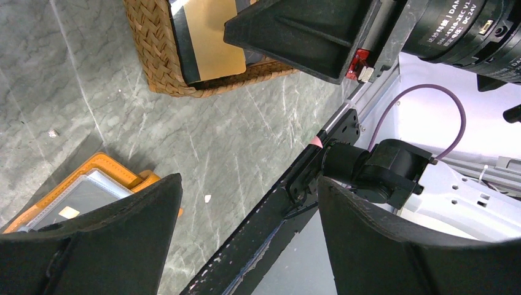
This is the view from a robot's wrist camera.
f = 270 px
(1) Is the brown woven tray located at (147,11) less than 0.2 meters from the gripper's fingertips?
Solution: Yep.
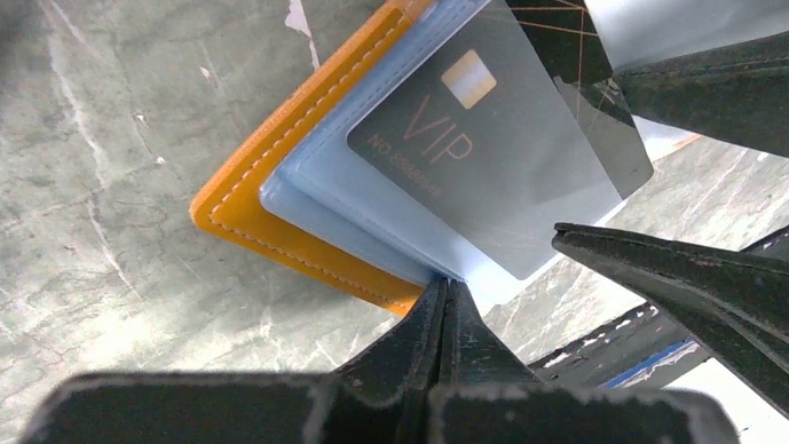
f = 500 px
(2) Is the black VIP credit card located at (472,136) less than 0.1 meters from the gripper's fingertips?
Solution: Yep.
